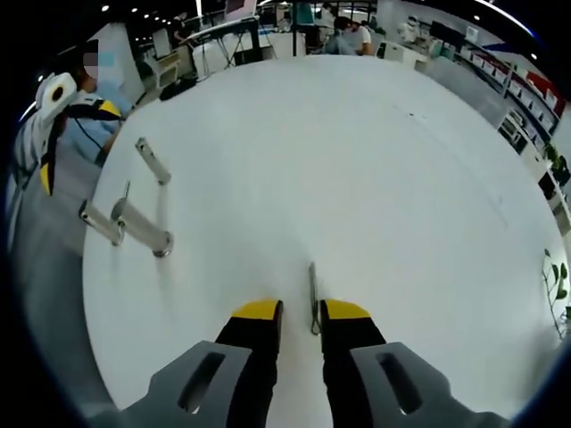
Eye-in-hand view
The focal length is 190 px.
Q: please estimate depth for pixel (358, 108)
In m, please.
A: Around 0.26 m.
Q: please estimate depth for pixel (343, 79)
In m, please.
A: Around 0.34 m.
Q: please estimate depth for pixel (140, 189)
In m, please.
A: Around 0.18 m.
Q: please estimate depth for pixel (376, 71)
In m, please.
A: Around 0.42 m.
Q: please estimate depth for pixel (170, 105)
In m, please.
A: Around 0.32 m.
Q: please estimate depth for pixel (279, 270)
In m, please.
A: Around 0.14 m.
